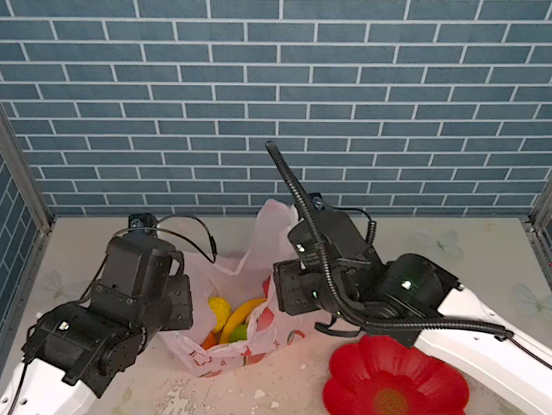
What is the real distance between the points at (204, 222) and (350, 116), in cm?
54.6
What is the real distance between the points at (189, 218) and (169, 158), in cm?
54.9
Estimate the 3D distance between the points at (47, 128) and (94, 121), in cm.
10.6
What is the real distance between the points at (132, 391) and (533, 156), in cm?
97.1
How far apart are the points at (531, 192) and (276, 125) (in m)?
0.633
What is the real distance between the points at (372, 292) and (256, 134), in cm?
67.2
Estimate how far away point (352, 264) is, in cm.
53.0
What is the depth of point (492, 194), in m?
1.233
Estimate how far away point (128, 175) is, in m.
1.182
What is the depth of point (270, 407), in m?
0.937
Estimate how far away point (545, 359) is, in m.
0.464
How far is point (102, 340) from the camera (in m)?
0.472
